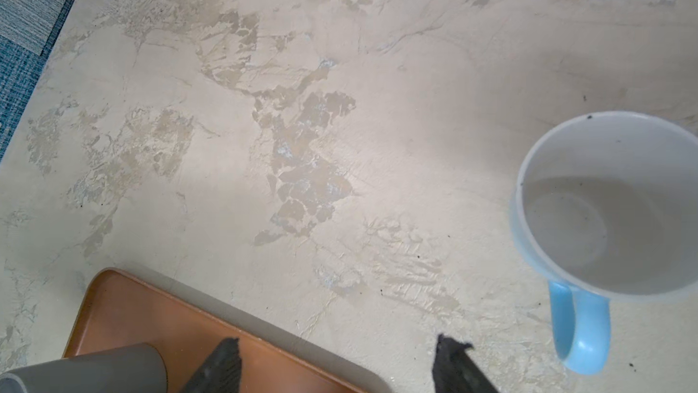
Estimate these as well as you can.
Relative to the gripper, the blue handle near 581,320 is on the right.
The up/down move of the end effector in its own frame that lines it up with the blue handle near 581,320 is 3.7cm down.
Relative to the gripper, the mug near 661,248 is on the right.
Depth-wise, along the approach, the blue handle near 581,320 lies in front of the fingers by 4.4cm.
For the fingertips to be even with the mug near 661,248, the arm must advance 7.4cm.
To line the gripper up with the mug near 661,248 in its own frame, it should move 17.4cm right and 2.3cm down.
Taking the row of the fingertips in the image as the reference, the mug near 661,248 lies above it.
